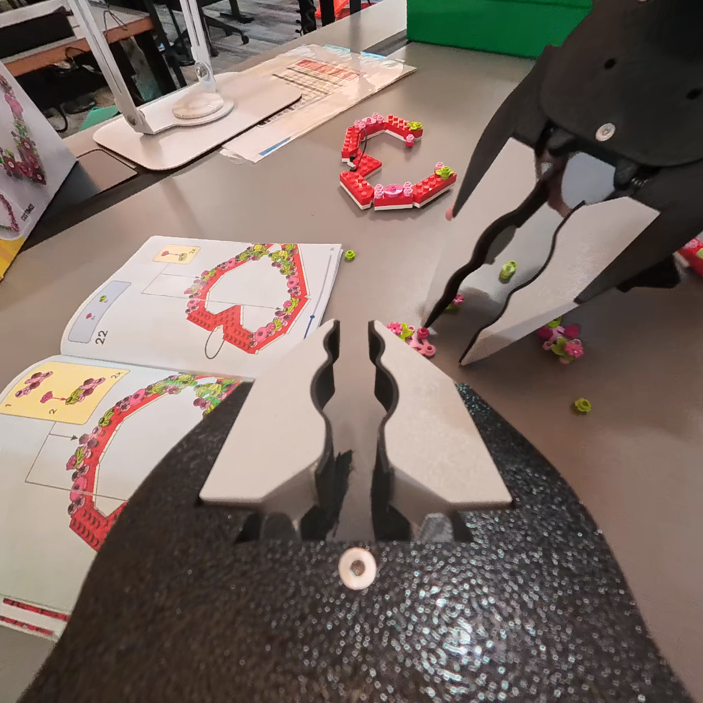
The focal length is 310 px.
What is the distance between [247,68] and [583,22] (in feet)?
1.75

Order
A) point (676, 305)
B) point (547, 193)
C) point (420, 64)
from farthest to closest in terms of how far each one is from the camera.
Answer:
point (420, 64), point (676, 305), point (547, 193)

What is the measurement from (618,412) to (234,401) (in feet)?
0.64

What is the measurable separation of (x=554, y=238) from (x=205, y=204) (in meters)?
0.29

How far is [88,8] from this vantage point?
27.3 centimetres

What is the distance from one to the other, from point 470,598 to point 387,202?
0.885 feet

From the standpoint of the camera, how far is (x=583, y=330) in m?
0.19

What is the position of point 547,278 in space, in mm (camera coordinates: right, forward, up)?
(90, 141, 33)

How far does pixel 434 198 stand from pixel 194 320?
0.732ft

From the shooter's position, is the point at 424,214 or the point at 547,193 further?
the point at 424,214

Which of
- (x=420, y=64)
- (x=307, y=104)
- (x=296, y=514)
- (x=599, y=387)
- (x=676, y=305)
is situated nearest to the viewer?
(x=296, y=514)

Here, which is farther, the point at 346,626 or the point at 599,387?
the point at 599,387

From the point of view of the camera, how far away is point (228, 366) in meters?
0.19

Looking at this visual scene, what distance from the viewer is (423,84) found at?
40.0 centimetres

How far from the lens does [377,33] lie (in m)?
0.52

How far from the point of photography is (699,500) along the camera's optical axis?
141mm

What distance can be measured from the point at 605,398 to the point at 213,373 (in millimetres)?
227

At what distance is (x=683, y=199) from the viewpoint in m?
0.11

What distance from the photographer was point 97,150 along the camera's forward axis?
365 millimetres

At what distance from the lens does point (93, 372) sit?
18.6 cm

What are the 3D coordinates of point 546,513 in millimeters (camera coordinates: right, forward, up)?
(39, 61, -32)

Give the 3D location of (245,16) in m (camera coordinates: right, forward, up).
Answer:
(-1.138, 3.332, 3.576)

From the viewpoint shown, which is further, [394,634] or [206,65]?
[206,65]
